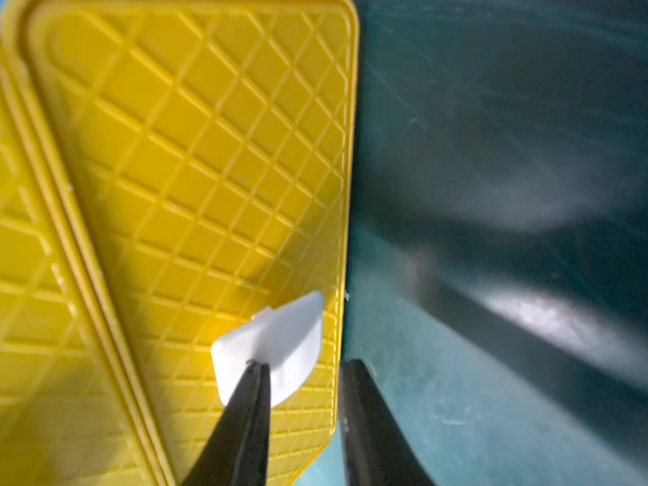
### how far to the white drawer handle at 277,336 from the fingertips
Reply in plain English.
About 0.018 metres from the white drawer handle at 277,336.

